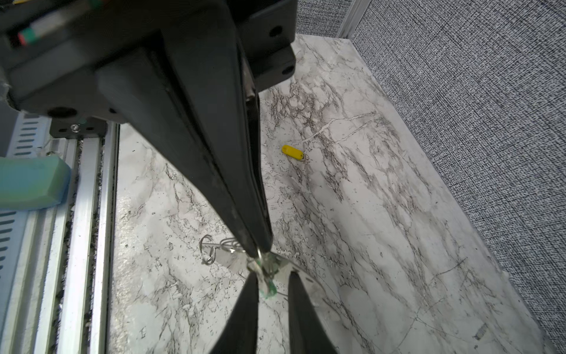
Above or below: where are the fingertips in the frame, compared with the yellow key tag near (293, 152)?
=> below
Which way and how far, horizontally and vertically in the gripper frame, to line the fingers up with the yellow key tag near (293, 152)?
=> 1.7 inches right, then 2.8 inches down
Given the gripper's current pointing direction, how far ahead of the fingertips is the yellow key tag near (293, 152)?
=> 13.0 inches
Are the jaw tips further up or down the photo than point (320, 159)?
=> down
